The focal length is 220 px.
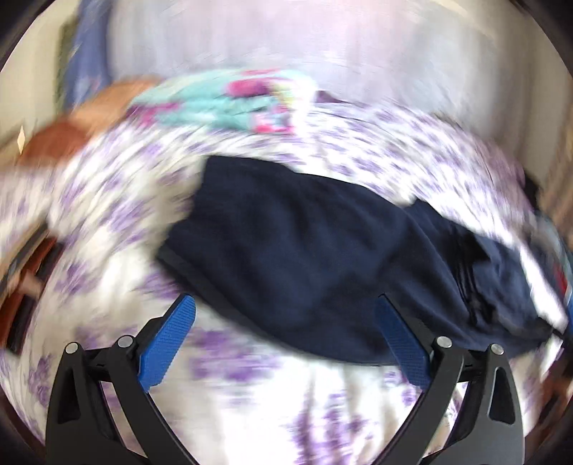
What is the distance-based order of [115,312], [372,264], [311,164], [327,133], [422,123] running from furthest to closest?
[422,123] → [327,133] → [311,164] → [372,264] → [115,312]

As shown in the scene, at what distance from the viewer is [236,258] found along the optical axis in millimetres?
150

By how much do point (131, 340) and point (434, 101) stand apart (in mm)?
942

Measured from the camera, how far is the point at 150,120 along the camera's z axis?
0.41m

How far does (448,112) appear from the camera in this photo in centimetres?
55.9

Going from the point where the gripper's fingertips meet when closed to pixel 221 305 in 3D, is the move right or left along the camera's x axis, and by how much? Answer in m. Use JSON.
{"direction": "left", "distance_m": 0.041}

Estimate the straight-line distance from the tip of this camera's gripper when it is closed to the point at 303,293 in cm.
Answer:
3.5

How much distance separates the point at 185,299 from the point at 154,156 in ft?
0.98

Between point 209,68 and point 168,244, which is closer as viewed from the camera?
point 168,244

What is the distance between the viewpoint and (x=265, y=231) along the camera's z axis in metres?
0.17

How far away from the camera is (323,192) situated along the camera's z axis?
0.21 metres

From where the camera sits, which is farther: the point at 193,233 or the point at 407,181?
the point at 407,181

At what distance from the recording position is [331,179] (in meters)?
0.22

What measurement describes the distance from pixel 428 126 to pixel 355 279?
717mm

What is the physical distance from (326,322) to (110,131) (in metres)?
0.57

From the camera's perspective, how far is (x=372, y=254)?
0.664ft

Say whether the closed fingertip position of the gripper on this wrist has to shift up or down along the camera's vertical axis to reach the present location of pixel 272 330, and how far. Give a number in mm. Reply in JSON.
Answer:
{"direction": "down", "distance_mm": 28}

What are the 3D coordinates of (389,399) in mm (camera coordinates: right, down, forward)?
(74, 117, 111)

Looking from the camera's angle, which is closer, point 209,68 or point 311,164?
point 311,164

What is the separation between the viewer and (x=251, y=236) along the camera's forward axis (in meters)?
0.16

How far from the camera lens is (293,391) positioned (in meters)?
0.11

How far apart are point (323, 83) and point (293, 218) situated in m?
0.73

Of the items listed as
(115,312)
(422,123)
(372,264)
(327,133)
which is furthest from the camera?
(422,123)

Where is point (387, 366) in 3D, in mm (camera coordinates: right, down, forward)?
(77, 99, 131)

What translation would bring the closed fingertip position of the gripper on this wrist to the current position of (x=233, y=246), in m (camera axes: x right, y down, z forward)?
(-0.036, -0.027, 0.023)

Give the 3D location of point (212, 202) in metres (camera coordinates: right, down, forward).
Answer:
(-0.058, -0.026, 0.170)

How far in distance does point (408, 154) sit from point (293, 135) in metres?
0.34
